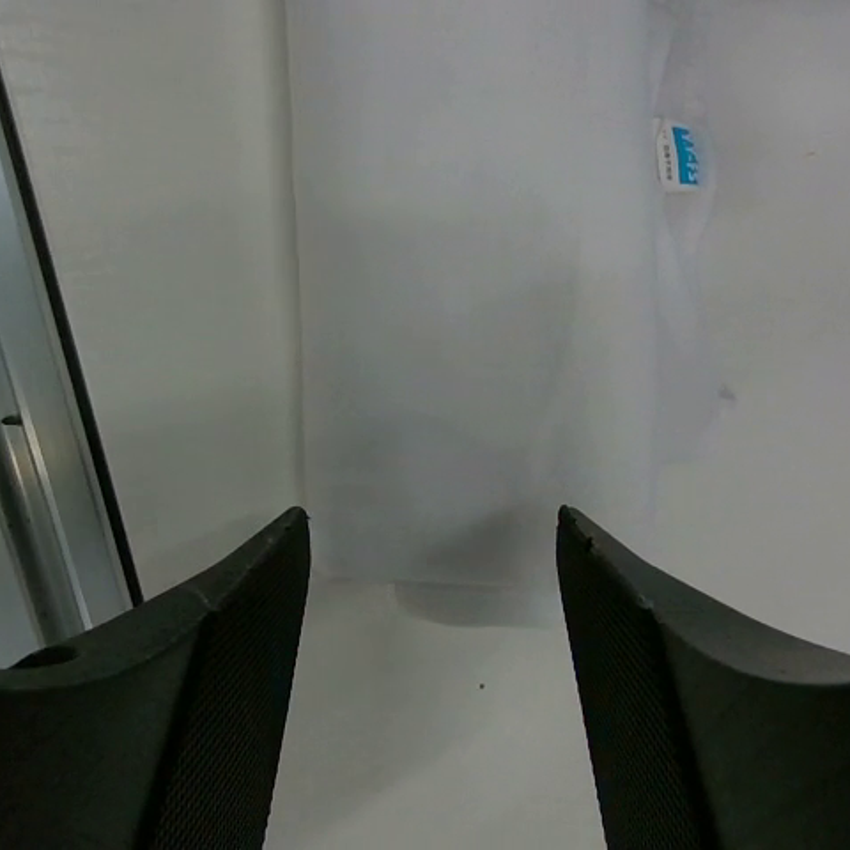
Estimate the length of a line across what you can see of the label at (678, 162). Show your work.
True size ≈ 2.4 cm
Edge pixels: (675, 123), (681, 192)
Size in pixels = √((681 − 675)² + (192 − 123)²) = 69 px
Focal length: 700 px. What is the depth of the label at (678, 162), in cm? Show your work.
Depth = focal length × true size ÷ size in pixels = 700 × 2.4 ÷ 69 = 24.3 cm
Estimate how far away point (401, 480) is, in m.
0.191
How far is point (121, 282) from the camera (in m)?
0.150
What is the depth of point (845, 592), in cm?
38.8
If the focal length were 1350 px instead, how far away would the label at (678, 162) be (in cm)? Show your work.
Depth = focal length × true size ÷ size in pixels = 1350 × 2.4 ÷ 69 = 47.0 cm
